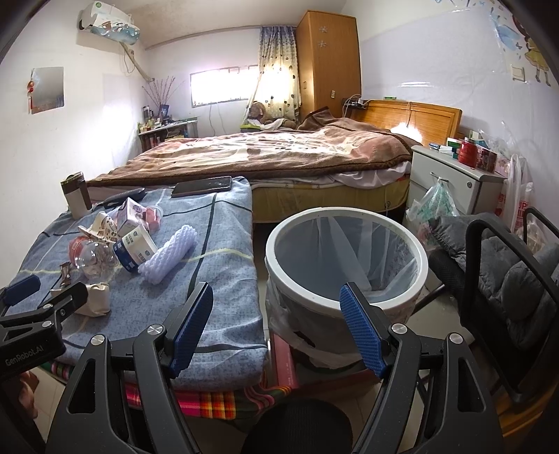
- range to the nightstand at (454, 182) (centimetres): 56.6
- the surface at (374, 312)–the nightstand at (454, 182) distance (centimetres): 81.1
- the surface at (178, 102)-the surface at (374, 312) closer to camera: surface at (374, 312)
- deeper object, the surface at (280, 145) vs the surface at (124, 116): surface at (124, 116)
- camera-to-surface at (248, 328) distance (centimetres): 19.4
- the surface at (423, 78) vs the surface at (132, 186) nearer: surface at (132, 186)
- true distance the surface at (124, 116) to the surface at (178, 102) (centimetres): 85.3
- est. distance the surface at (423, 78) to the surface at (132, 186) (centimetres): 190.4
